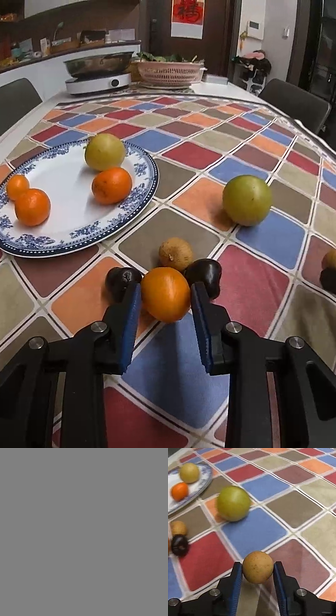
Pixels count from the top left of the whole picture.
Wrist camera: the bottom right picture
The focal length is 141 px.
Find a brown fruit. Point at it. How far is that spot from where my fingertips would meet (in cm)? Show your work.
Where the fingertips would meet: pixel (258, 566), depth ≈ 12.9 cm
Brown fruit: pixel (258, 570), depth ≈ 10.5 cm
Ahead = object depth − fingertip depth = 10.5 − 12.9 = -2.4 cm
Right of the fingertips ≈ -0.1 cm
Down from the fingertips ≈ -0.4 cm
Straight-line distance = √(ahead² + right² + down²) = √((-2.4)² + (-0.1)² + (-0.4)²) = 2.4 cm
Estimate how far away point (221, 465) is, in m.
0.33
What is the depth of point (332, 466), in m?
0.29
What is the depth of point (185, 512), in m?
0.23
